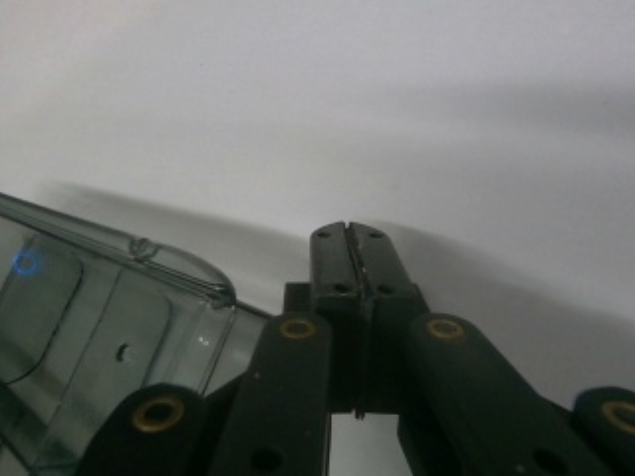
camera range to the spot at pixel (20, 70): 0.31 m.
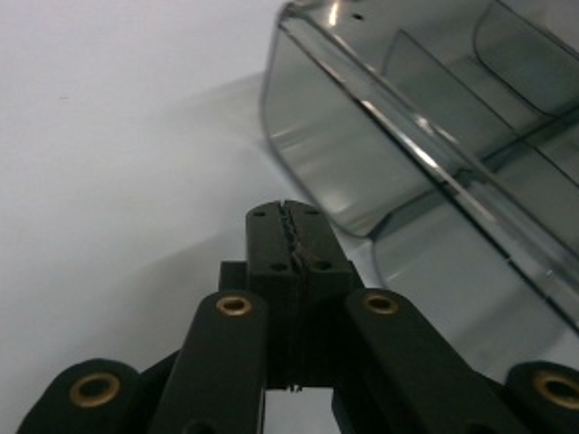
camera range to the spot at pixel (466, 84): 0.20 m.
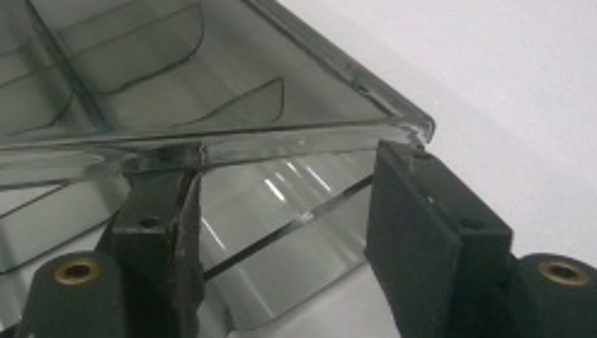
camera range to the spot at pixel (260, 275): 0.16 m.
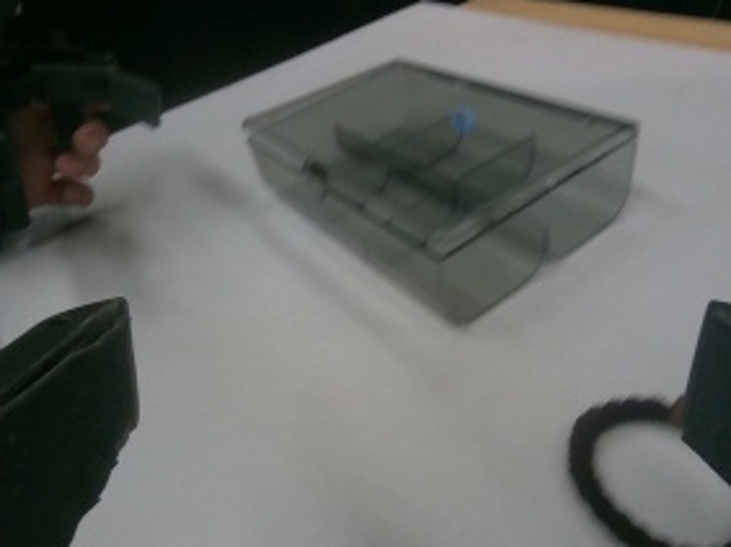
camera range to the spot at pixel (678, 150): 0.32 m.
